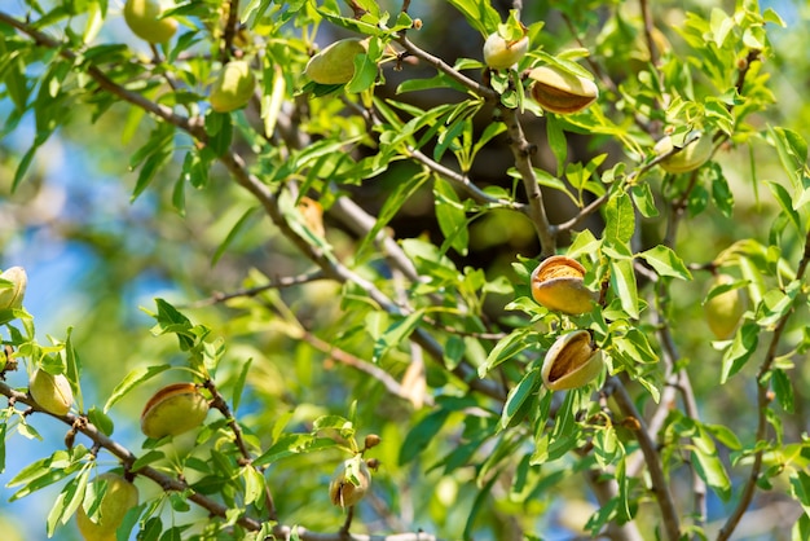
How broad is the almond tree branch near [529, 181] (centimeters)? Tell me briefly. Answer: Looks like 0.7 cm.
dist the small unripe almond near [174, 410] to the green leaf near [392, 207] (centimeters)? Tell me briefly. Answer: ~17.2 cm
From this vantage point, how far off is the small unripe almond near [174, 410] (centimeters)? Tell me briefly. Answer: Looks like 83.2 cm.
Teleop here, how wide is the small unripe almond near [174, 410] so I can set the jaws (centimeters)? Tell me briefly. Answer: About 2.6 cm across.
